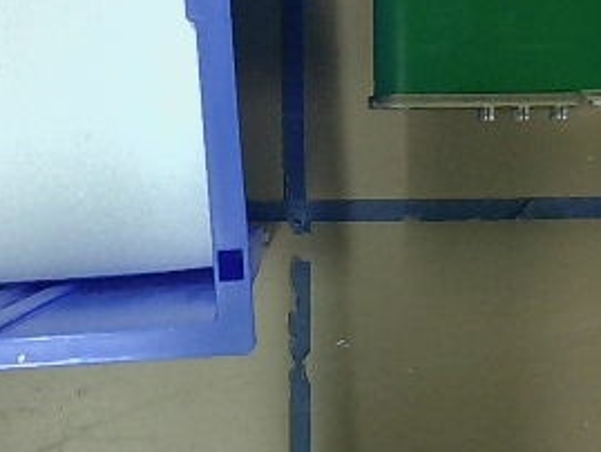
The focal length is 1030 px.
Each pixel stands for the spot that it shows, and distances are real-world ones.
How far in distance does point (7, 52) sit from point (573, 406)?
29.7cm

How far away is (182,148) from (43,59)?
0.070 metres

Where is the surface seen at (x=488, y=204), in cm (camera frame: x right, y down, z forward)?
(8.6, -1.0, 47.2)

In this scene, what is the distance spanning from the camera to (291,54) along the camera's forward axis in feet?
1.543

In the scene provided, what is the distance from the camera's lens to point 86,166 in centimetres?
43.8

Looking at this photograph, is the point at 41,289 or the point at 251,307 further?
the point at 41,289

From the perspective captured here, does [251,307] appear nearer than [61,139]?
Yes

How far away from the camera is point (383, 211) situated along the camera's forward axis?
47.3 cm

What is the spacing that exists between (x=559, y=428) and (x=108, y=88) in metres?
0.254

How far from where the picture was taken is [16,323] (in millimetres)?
369

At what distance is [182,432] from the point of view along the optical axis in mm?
479

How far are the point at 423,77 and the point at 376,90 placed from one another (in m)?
0.020

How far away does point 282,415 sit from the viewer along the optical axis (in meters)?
0.478

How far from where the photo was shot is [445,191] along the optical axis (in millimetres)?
472

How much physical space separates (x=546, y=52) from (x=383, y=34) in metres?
0.063

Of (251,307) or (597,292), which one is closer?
(251,307)

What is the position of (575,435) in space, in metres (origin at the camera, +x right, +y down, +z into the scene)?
(0.126, 0.096, 0.477)

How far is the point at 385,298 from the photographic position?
475 mm

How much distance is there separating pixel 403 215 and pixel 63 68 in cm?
16.4

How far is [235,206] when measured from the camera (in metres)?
0.338

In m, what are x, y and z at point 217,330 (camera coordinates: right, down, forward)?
(-0.027, 0.034, 0.338)
